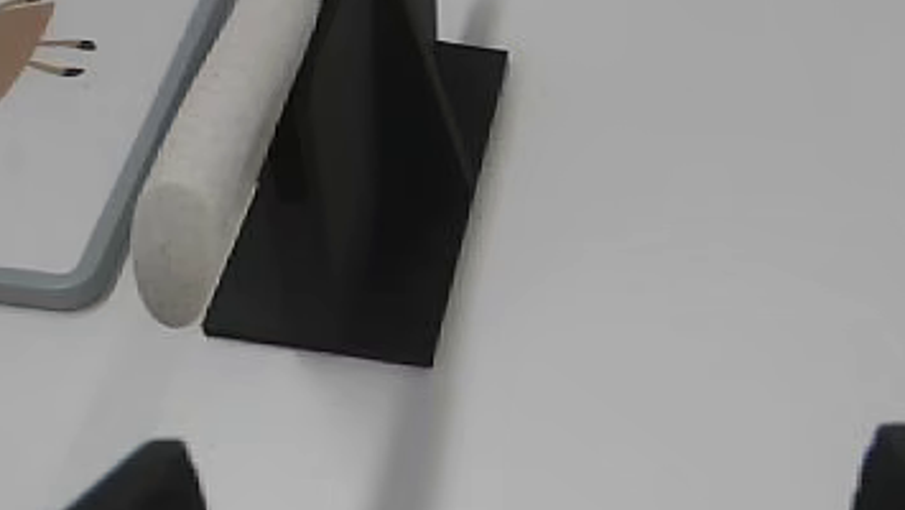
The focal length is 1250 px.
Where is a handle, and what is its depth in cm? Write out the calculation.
Location: (197, 195)
Endpoints: (189, 95), (274, 130)
Span in the image = √((274 - 189)² + (130 - 95)²) = 92 px
Physical span ≈ 2.0 cm
Distance = focal length × physical span / span in the image = 1250 × 2.0 / 92 = 27.2 cm
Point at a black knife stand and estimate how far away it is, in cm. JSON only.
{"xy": [345, 258], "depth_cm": 39.4}
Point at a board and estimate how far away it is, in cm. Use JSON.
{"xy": [16, 29], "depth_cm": 49.2}
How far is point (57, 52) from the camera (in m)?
0.49
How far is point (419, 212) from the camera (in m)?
0.45
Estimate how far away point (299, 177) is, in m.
0.35
